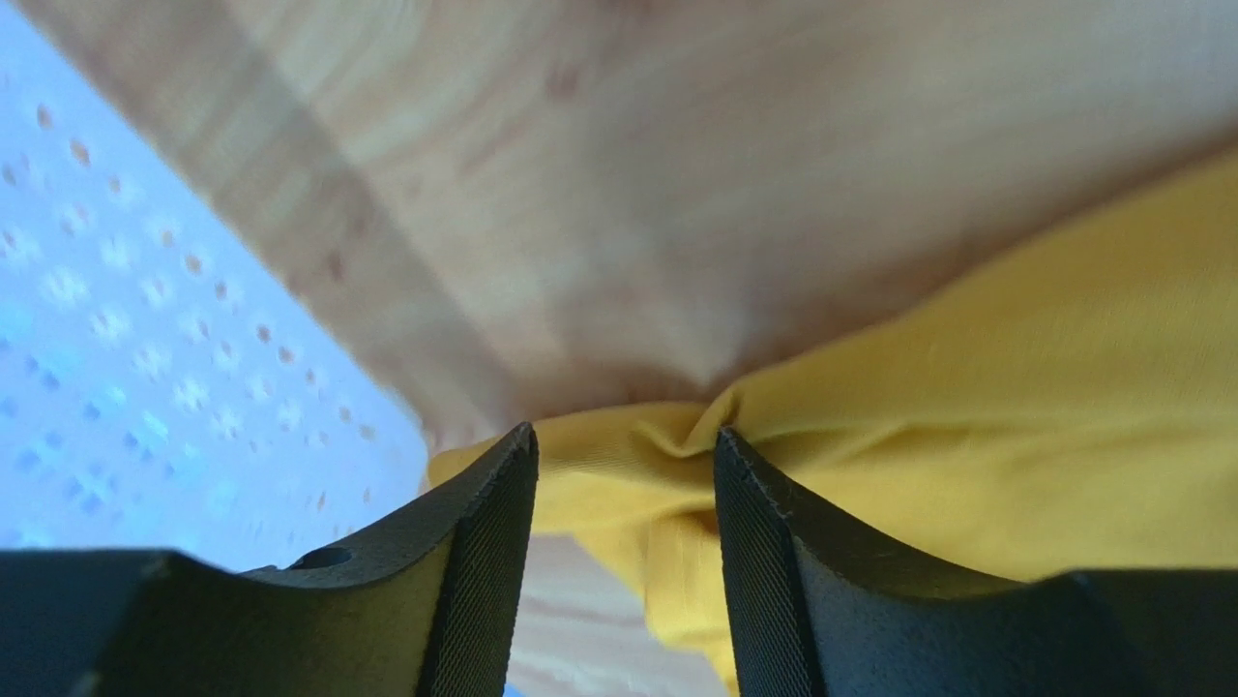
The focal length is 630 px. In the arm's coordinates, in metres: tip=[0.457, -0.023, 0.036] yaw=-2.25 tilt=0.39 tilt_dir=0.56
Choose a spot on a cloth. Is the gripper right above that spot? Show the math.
Cloth: pixel (1012, 424)
Going straight down, the gripper lands at: (645, 395)
Offset right in the image: about 0.075 m
Offset up in the image: about 0.028 m, after correcting for the viewing angle (in raw pixels, the point is below the landing spot)
Image right, in the arm's axes = (cos(yaw), sin(yaw)) = (cos(-2.25), sin(-2.25)) = (-0.628, -0.778)
Image up, in the arm's axes = (-sin(yaw), cos(yaw)) = (0.778, -0.628)
Move = offset right * image right + offset up * image up = 0.075 * (-0.628, -0.778) + 0.028 * (0.778, -0.628) = (-0.025, -0.076) m
Goal = tip + move = (0.457, -0.023) + (-0.025, -0.076) = (0.432, -0.099) m
Distance to move = sqrt((-0.025)^2 + (-0.076)^2) = 0.080 m
Lined up (within 0.02 m)? 0.080 >= 0.02, so no
